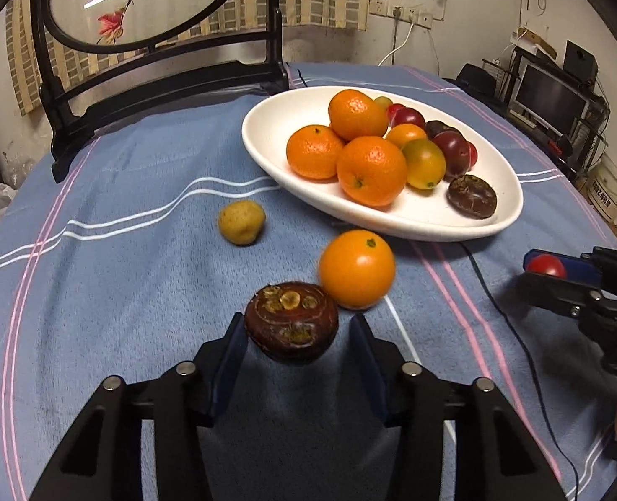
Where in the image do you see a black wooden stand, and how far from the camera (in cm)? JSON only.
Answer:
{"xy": [164, 86], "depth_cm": 26.2}

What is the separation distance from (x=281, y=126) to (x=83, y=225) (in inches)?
8.00

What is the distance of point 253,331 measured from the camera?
10.3 centimetres

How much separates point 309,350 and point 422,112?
0.307 meters

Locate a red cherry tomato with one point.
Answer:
[547,267]

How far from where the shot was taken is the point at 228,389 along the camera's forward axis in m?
0.078

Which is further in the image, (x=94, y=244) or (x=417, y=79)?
(x=417, y=79)

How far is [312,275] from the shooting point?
0.463ft

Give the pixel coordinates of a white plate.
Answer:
(277, 161)

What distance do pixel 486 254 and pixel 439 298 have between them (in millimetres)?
59

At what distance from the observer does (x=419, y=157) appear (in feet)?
0.533

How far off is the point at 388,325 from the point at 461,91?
594 millimetres

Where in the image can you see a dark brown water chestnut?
(291, 321)

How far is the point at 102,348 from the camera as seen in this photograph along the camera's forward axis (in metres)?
0.101

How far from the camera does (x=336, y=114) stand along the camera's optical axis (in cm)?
15.2

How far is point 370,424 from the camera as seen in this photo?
0.093 meters

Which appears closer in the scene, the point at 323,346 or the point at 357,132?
the point at 323,346

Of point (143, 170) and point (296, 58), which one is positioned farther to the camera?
point (296, 58)

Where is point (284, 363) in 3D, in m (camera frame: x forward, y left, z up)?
(0.106, 0.010, -0.050)

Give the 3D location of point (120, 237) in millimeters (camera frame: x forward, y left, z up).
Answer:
(152, 137, 11)

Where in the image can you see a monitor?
[549,94]

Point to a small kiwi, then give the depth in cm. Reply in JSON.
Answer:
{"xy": [242, 223], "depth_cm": 14.1}

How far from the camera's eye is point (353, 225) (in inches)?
6.45
